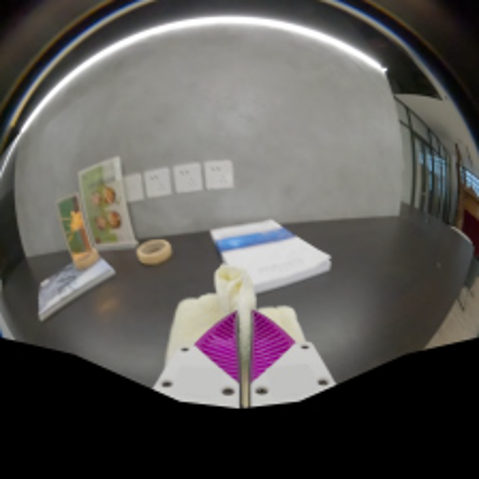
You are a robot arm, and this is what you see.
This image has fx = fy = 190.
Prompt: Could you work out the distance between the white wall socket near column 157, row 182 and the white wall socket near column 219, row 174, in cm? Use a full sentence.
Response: The white wall socket near column 219, row 174 lies at a distance from the white wall socket near column 157, row 182 of about 20.7 centimeters.

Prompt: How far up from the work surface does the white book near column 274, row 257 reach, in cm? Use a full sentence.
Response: In this pose, the height of the white book near column 274, row 257 is 2.5 centimeters.

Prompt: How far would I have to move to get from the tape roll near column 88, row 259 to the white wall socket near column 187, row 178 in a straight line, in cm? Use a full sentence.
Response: Between the tape roll near column 88, row 259 and the white wall socket near column 187, row 178, the distance is 41.4 centimeters.

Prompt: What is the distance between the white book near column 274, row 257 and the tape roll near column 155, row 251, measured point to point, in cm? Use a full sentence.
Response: The distance separating the white book near column 274, row 257 and the tape roll near column 155, row 251 is roughly 33.9 centimeters.

